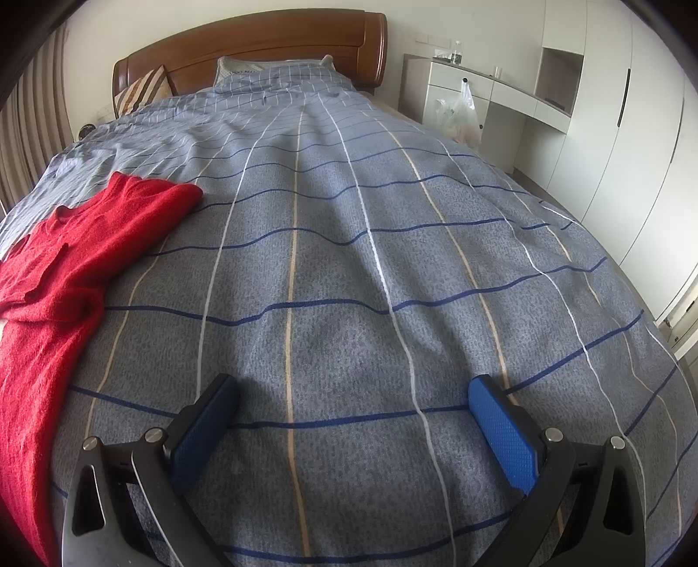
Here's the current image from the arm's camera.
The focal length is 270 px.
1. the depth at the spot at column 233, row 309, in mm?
about 110 mm
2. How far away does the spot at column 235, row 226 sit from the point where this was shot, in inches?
about 6.0 in
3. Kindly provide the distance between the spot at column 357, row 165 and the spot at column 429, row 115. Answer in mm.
about 1339 mm
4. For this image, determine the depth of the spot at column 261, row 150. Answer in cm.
about 22.7 cm
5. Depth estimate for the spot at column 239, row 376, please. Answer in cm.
about 9.2 cm
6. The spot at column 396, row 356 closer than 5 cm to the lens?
no
